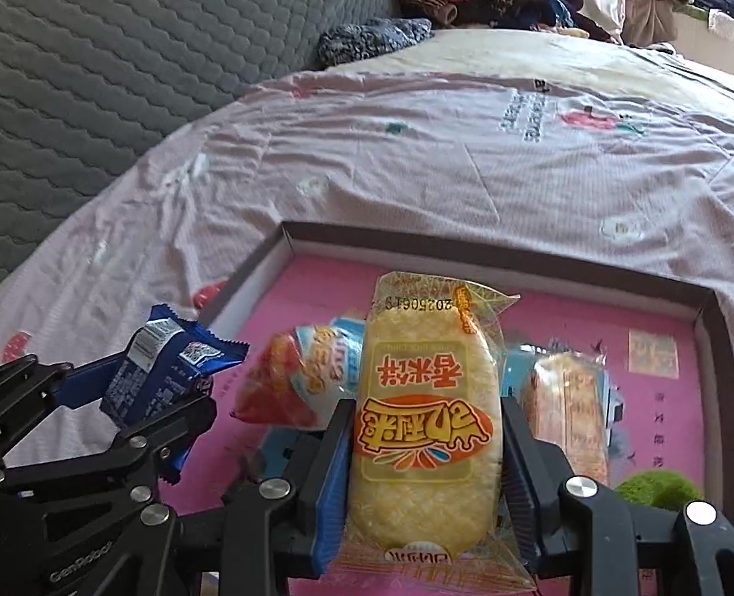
- Need depth of the point at [249, 468] from the camera. Measure in centimeters. Roughly is fine. Say it as you would aloud.
- twenty centimetres
- Need depth of the point at [197, 360] from the camera. Measure in centimeters. Roughly is fine. Say it as you would aloud.
- seventeen centimetres
- Need depth of the point at [711, 46] from the camera. Measure in centimeters. Roughly is fine. Say it as you would aloud.
- one hundred thirty-five centimetres
